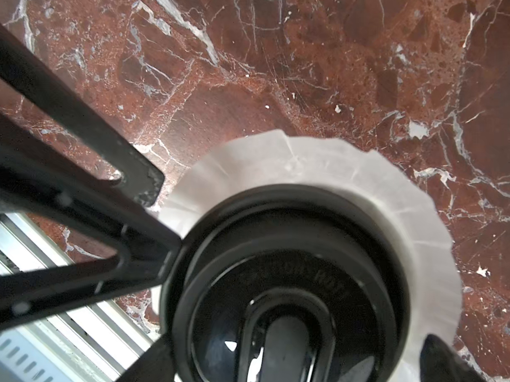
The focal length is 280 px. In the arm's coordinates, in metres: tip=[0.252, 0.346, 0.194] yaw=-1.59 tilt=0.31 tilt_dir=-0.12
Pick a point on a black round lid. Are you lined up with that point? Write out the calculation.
Black round lid: at (290, 325)
Where the gripper would land: (298, 345)
Offset right in the picture ≈ -0.003 m
Offset up in the picture ≈ 0.011 m
Picture right, in the arm's axes = (cos(yaw), sin(yaw)) = (cos(-1.59), sin(-1.59)) = (-0.019, -1.000)
Picture up, in the arm's axes = (-sin(yaw), cos(yaw)) = (1.000, -0.019)
Move = offset right × picture right + offset up × picture up = -0.003 × (-0.019, -1.000) + 0.011 × (1.000, -0.019) = (0.011, 0.003) m
Target = tip + move = (0.252, 0.346) + (0.011, 0.003) = (0.263, 0.349) m
Length of the move = √(0.011² + 0.003²) = 0.011 m
Lined up (within 0.02 m)? 0.011 < 0.02, so yes
